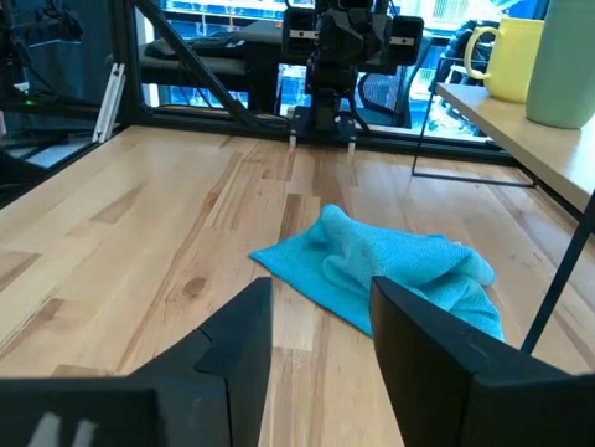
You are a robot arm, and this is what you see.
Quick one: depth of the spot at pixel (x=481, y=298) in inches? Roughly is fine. Approximately 14 inches
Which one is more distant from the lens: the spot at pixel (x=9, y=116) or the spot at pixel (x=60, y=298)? The spot at pixel (x=9, y=116)
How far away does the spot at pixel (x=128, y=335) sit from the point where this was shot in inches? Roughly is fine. Approximately 12 inches
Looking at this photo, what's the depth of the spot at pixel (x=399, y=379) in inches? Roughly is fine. Approximately 3 inches
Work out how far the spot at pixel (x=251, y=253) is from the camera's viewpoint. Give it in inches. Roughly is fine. Approximately 16 inches
